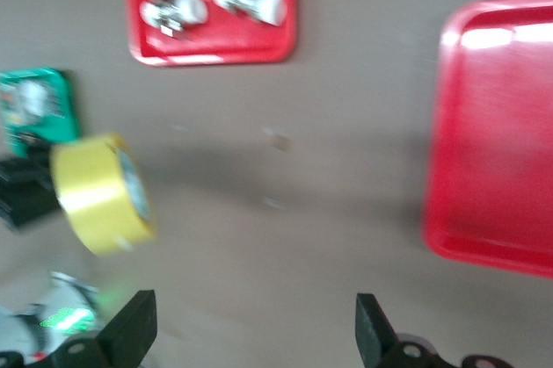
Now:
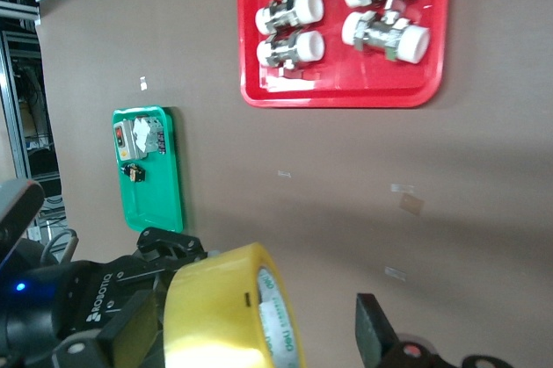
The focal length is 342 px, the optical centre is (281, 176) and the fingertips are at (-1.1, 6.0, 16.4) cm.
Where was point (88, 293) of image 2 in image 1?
out of view
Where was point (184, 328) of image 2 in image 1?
[70, 177]
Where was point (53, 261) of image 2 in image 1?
out of view
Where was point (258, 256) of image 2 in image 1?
[118, 140]
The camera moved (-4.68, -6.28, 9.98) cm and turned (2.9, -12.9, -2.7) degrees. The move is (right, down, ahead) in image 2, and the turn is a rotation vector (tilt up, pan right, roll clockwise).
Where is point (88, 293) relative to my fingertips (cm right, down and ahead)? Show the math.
In image 1: out of view, so can't triangulate
Estimated depth: about 23.4 cm
Right of the camera: about -13.4 cm
Down from the camera: about 8.2 cm
From the fingertips = (right, down, depth) - fingertips = (-13.4, 8.2, 23.4) - (-1.1, 6.0, 16.4) = (-12.3, 2.2, 7.0) cm
Would closing now pinch that exact spot? no
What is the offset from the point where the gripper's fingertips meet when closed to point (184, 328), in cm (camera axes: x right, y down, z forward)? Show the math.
In image 1: (70, 177)
Lens distortion: small
With the camera's turn undone = (70, 177) rotated by (-2.9, 12.9, 2.7) degrees = (164, 186)
Shift in y = 186 - 328 = -142 px
Pixels from centre = 186 - 176 = 10 px
Depth = (focal length * move down - pixels from centre * move ahead) / shift = (342 * (-6.28) - 10 * 9.98) / (-142) = (-2147.76 - 99.8) / (-142) = -2247.56 / (-142) = 15.8 cm
Right of the camera = (x - centre x) * depth / focal length = (184 - 281) * 15.8 / 342 = -4.5 cm
Down from the camera = (y - centre y) * depth / focal length = (328 - 176) * 15.8 / 342 = 7.0 cm
From the fingertips = (right, down, depth) - fingertips = (-4.5, 7.0, 15.8) - (-1.1, 6.0, 16.4) = (-3.4, 1.0, -0.6) cm
Would closing now pinch that exact spot? maybe
